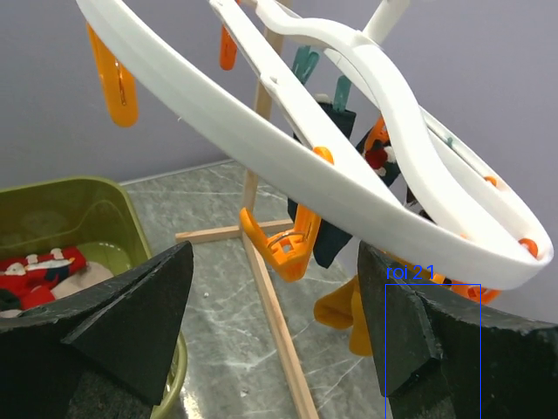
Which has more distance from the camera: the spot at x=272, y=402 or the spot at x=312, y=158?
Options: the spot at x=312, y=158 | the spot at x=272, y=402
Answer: the spot at x=272, y=402
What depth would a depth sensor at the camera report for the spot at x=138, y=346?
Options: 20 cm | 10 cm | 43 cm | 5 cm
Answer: 10 cm
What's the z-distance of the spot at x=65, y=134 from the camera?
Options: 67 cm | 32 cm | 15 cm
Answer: 67 cm
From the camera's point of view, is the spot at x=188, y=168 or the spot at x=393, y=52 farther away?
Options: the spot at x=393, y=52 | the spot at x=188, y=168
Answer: the spot at x=188, y=168
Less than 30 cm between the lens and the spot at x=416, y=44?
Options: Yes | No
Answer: No
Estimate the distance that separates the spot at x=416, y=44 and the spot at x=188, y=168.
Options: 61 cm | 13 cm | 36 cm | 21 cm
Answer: 61 cm
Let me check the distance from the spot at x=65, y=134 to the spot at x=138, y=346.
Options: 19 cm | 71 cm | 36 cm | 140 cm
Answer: 71 cm
